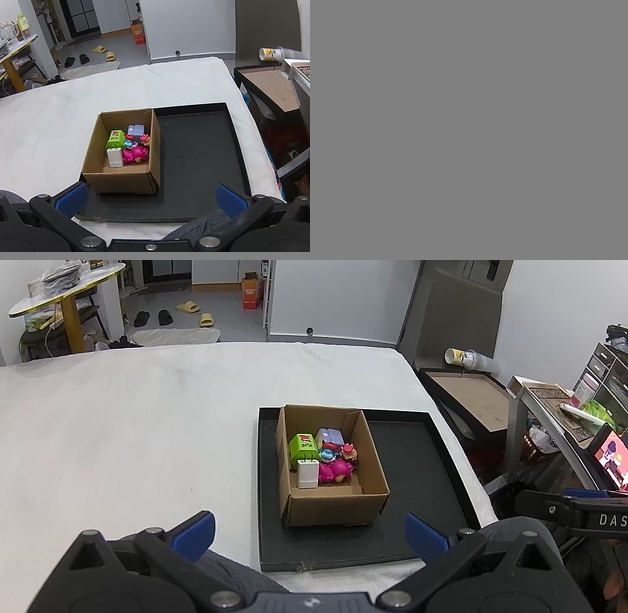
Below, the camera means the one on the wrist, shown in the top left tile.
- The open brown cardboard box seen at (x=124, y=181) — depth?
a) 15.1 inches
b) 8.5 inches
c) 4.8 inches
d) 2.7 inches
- a)
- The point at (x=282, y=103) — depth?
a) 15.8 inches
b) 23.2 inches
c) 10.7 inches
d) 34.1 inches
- b)
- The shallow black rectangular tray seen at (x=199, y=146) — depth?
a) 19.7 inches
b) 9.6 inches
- a)
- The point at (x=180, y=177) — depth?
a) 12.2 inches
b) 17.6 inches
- b)
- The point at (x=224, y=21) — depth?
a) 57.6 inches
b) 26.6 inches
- a)
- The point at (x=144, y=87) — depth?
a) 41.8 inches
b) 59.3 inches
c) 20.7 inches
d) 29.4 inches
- d)
